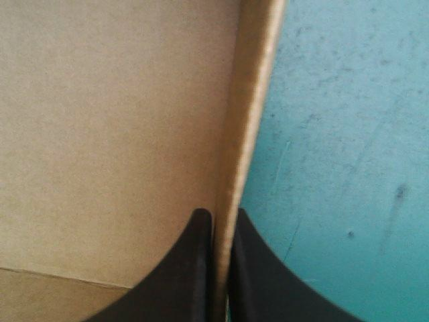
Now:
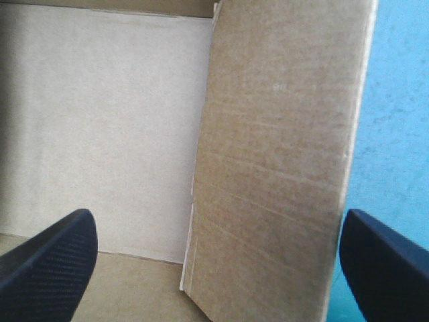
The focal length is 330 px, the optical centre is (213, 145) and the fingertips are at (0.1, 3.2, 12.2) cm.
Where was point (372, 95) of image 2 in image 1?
[316, 52]
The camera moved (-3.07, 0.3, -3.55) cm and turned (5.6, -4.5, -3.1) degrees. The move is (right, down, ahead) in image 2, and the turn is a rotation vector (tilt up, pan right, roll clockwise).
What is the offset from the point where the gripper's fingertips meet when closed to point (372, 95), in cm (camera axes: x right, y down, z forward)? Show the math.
Match in image 1: (316, 52)
Lens distortion: small
Without the rotation = (316, 52) rotated by (-5.6, 4.5, 3.1) degrees = (347, 90)
Shift in x = 347 − 372 = -25 px
Pixels from centre = 347 − 213 = 134 px
Depth = (focal length × move right − pixels from centre × move ahead) / shift = (330 × (-3.07) − 134 × (-3.55)) / (-25) = (-1013.1 − (-475.7)) / (-25) = -537.4 / (-25) = 21.5 cm
Right of the camera = (x − centre x) × depth / focal length = (372 − 213) × 21.5 / 330 = 10.4 cm
Down from the camera = (y − centre y) × depth / focal length = (95 − 145) × 21.5 / 330 = -3.3 cm
From the fingertips = (right, down, depth) − fingertips = (10.4, -3.3, 21.5) − (0.1, 3.2, 12.2) = (10.3, -6.5, 9.3) cm
Between the fingers? no
